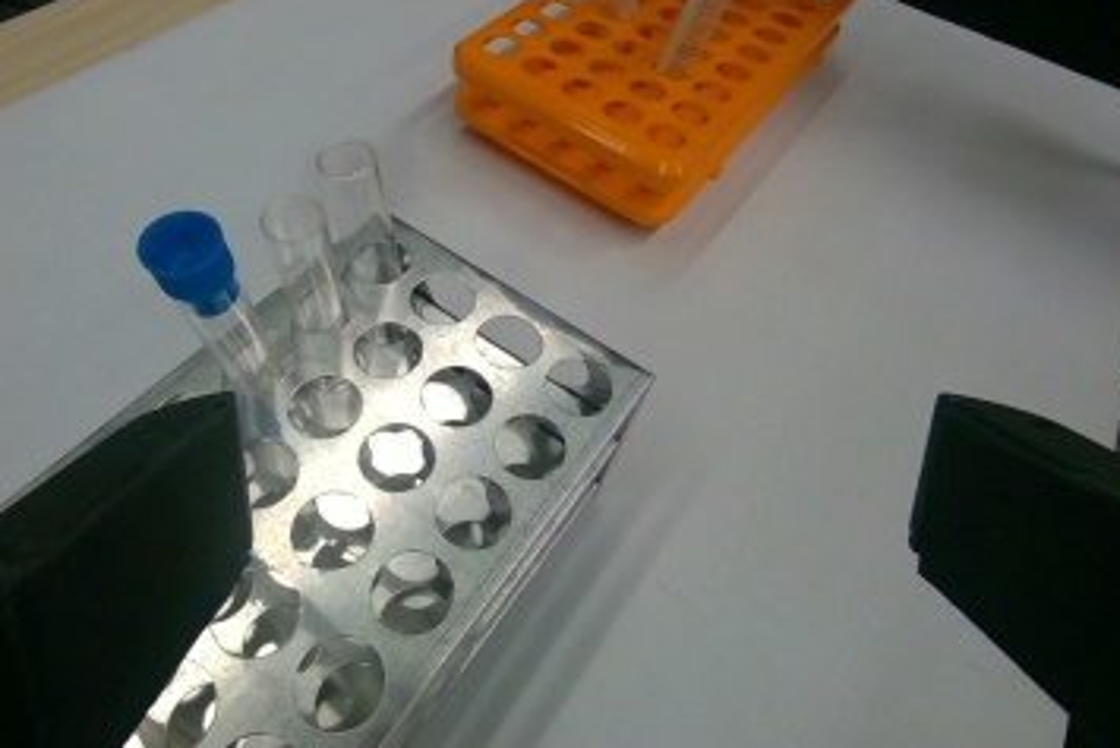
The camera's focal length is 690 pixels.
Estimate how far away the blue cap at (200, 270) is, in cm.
13.2
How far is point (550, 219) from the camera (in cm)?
32.4
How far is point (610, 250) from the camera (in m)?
0.317
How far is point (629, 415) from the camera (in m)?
0.187
